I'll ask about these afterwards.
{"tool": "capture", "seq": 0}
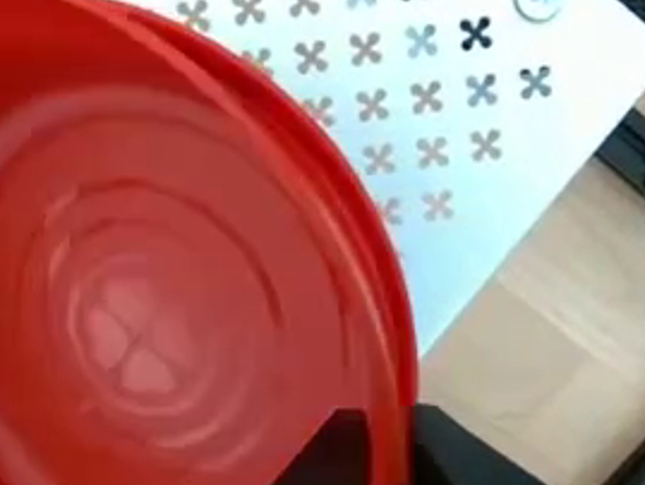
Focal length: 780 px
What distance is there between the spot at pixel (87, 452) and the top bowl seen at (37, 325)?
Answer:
About 2.4 cm
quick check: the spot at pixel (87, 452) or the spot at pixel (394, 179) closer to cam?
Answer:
The spot at pixel (87, 452)
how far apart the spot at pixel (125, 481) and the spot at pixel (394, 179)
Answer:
About 7.8 cm
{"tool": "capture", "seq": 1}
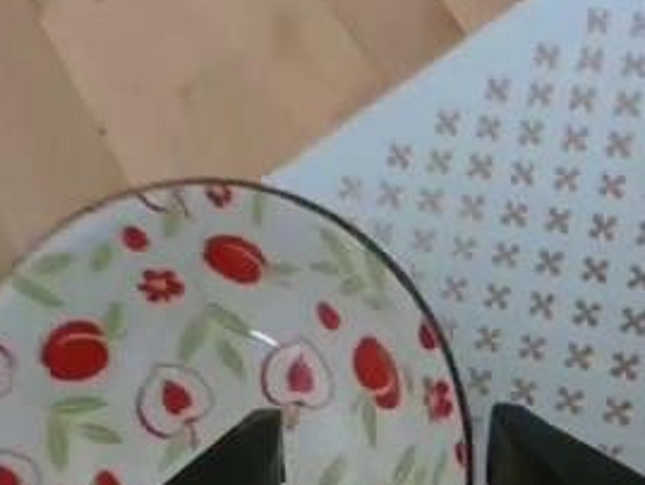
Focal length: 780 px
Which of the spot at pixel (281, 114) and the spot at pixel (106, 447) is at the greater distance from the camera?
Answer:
The spot at pixel (281, 114)
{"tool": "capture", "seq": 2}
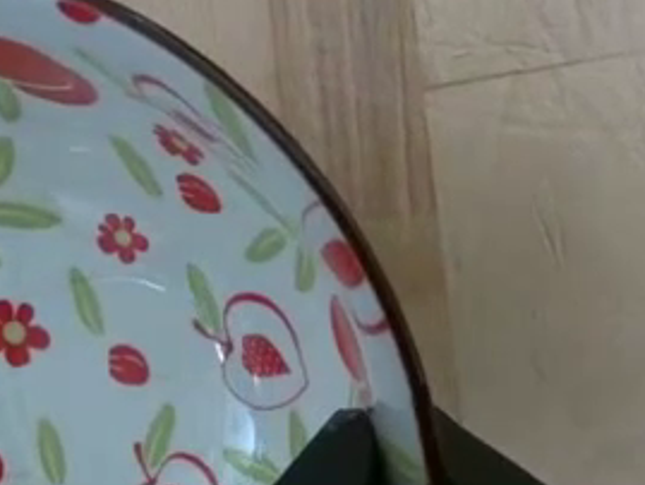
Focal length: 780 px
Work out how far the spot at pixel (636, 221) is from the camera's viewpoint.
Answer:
About 12.0 cm
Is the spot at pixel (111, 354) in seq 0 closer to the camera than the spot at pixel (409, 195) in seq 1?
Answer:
Yes
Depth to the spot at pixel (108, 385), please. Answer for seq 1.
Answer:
About 18.2 cm
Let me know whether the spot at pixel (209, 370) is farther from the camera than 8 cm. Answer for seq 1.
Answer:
Yes
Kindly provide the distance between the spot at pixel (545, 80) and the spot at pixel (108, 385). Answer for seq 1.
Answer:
About 14.0 cm
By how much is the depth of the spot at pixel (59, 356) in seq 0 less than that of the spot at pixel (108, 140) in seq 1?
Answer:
32.2 cm
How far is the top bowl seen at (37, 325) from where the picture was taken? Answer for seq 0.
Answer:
About 13.3 cm
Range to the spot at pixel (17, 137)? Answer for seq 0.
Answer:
About 12.3 cm
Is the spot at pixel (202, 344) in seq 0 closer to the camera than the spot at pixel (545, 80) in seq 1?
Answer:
Yes
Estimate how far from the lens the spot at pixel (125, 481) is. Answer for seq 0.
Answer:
About 13.4 cm
